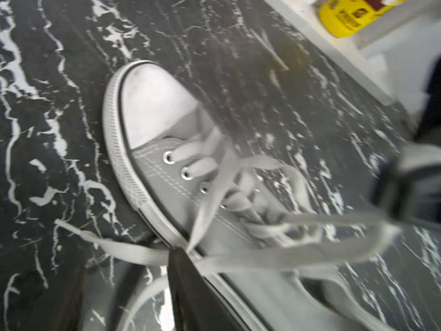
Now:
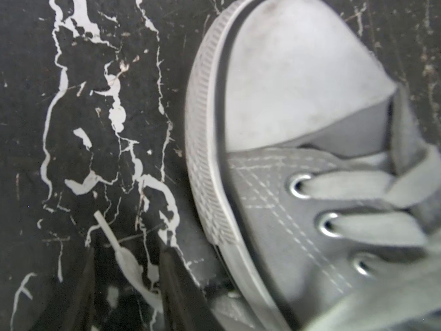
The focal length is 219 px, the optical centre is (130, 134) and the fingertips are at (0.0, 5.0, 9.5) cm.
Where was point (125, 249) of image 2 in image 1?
[87, 231]
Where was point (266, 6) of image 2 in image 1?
[134, 71]
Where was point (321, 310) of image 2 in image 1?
[195, 221]
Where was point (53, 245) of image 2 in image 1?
[29, 247]
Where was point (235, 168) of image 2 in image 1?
[137, 157]
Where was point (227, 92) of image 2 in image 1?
[124, 117]
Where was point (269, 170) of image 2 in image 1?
[153, 153]
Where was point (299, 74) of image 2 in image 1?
[156, 102]
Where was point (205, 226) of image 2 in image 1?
[129, 199]
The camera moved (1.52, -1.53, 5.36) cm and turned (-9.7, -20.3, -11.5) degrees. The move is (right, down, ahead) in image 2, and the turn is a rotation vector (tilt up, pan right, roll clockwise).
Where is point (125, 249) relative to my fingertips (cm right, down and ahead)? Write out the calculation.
Same point in image 1: (87, 231)
Lens distortion: small
Without the rotation = (87, 231) rotated by (9.7, 20.3, 11.5) degrees = (152, 186)
Parallax in y = 186 - 249 = -63 px
Pixels from centre = 186 - 134 = 52 px
Depth = (focal length * move down - pixels from centre * move ahead) / parallax = (219 * (-1.53) - 52 * 5.36) / (-63) = (-335.07 - 278.72) / (-63) = -613.79 / (-63) = 9.7 cm
Right of the camera ≈ -0.2 cm
Down from the camera ≈ 4.8 cm
From the fingertips = (right, down, depth) - fingertips = (-0.2, 4.8, 9.7) - (0.0, 5.0, 9.5) = (-0.2, -0.2, 0.2) cm
Would the fingertips close on that exact spot? yes
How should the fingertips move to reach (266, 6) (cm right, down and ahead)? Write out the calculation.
Same point in image 1: (134, 71)
Lens distortion: small, but non-square pixels can throw off triangulation
Depth ≈ 7.9 cm
Right of the camera ≈ 4.9 cm
Down from the camera ≈ -4.4 cm
From the fingertips = (right, down, depth) - fingertips = (4.9, -4.4, 7.9) - (0.0, 5.0, 9.5) = (4.9, -9.4, -1.6) cm
Would the fingertips close on that exact spot? no
